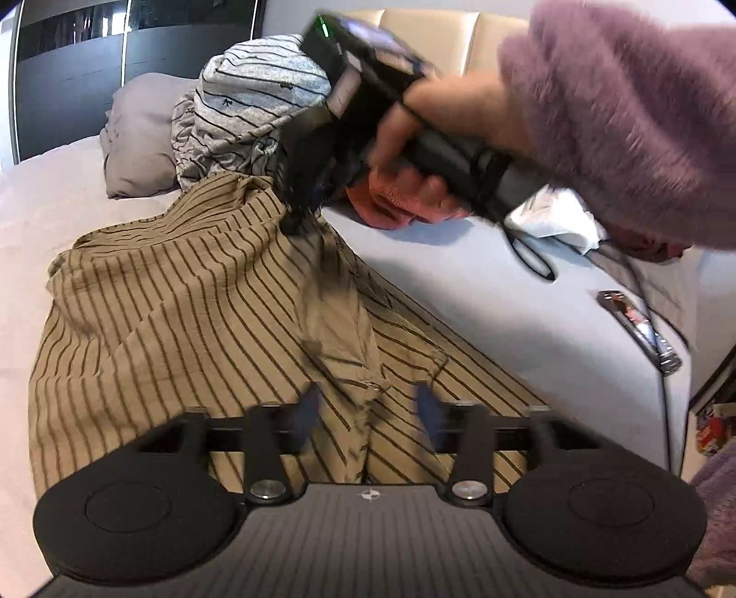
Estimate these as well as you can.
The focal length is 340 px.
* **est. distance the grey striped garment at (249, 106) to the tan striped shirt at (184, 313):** 13 inches
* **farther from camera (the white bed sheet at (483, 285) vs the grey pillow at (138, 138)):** the grey pillow
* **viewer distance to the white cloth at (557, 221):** 18 inches
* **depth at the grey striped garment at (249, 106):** 16 inches
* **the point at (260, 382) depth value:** 8 inches
